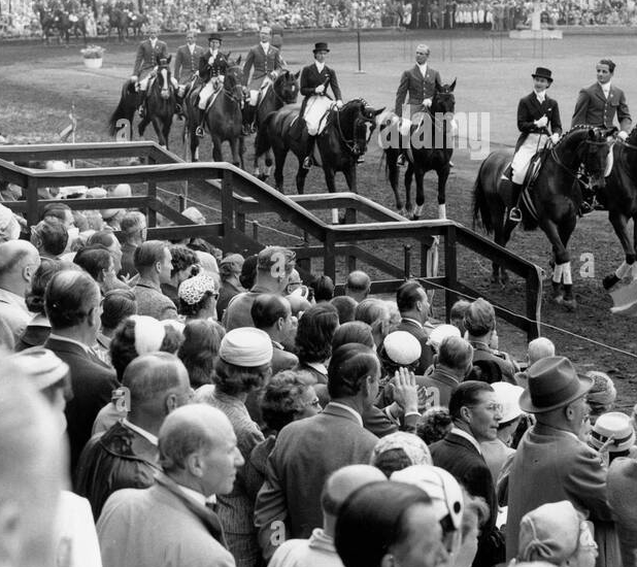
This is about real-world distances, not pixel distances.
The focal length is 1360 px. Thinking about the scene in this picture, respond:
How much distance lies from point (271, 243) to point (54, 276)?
10.9 m

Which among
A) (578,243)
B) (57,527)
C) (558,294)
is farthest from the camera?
(578,243)

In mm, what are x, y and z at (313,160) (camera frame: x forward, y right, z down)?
(19498, -67, -1764)

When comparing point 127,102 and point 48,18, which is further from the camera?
point 48,18

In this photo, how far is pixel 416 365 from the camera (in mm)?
7250

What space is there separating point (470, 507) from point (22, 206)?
725 centimetres

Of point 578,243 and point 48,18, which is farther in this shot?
point 48,18

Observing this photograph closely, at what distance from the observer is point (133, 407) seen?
4.41 m

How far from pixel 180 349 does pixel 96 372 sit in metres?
0.76

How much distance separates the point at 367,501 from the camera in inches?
127

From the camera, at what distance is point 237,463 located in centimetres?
401

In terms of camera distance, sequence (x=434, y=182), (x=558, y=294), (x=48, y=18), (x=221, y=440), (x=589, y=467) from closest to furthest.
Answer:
(x=221, y=440) → (x=589, y=467) → (x=558, y=294) → (x=434, y=182) → (x=48, y=18)

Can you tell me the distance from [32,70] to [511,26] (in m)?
17.4

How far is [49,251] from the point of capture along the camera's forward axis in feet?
26.3

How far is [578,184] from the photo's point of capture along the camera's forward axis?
47.1 feet

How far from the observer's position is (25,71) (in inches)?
1337

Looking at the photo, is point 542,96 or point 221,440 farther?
point 542,96

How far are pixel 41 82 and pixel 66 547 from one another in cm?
2946

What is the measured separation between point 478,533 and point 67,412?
1.59m

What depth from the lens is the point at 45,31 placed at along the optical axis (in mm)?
38766

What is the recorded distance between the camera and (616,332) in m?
12.9

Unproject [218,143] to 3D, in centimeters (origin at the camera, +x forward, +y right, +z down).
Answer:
(2228, -163, -228)

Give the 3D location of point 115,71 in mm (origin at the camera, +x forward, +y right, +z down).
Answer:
(34876, -5145, -5398)
